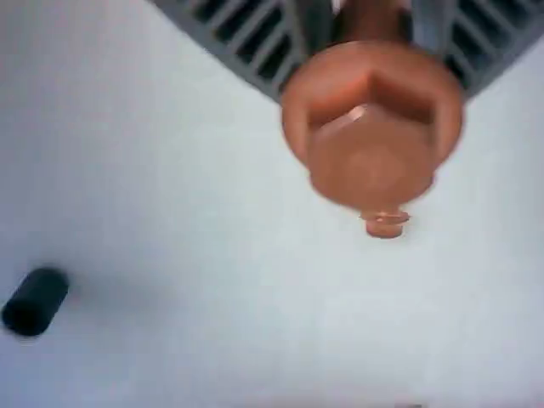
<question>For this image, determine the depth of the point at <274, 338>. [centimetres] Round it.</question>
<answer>31 centimeters.</answer>
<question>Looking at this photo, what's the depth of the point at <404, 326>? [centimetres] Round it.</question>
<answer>30 centimeters.</answer>
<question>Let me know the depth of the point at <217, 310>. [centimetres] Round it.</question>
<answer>32 centimeters.</answer>
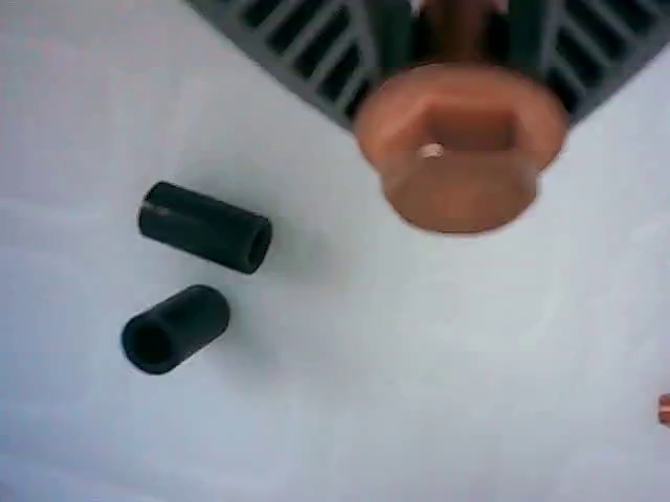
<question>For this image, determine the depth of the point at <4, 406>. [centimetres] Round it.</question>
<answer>24 centimeters.</answer>
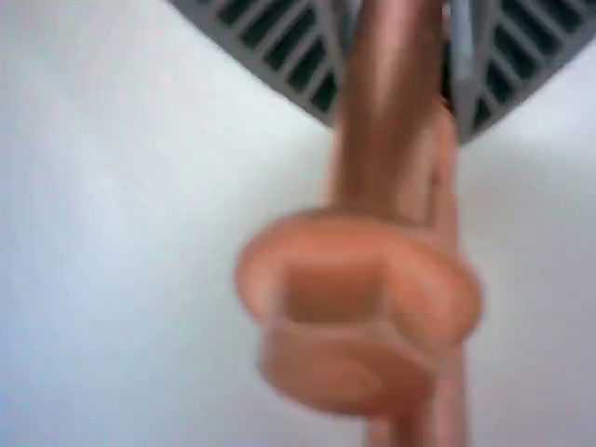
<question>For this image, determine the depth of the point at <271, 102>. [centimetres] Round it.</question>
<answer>12 centimeters.</answer>
